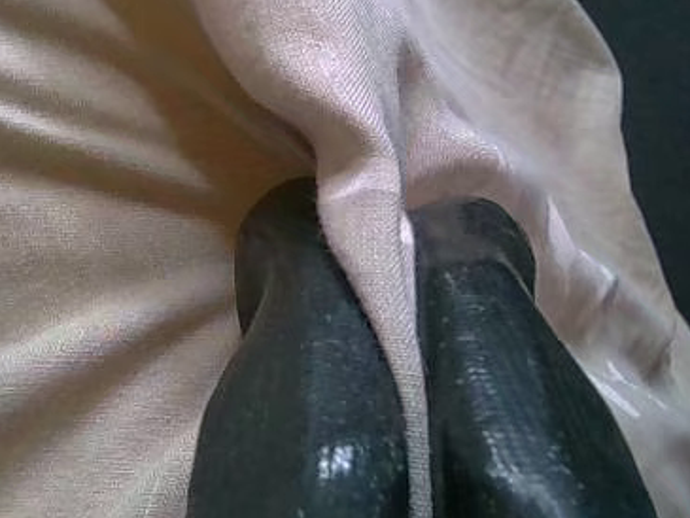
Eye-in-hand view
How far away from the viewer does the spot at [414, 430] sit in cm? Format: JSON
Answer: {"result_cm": 6}
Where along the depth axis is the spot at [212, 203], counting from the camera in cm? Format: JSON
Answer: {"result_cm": 10}
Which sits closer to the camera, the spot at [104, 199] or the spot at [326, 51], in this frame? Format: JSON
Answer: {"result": "spot at [326, 51]"}
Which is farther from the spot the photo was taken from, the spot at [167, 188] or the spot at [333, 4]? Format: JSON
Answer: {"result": "spot at [167, 188]"}
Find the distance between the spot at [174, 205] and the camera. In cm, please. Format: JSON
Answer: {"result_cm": 11}
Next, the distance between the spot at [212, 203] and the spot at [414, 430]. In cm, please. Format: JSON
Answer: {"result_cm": 5}
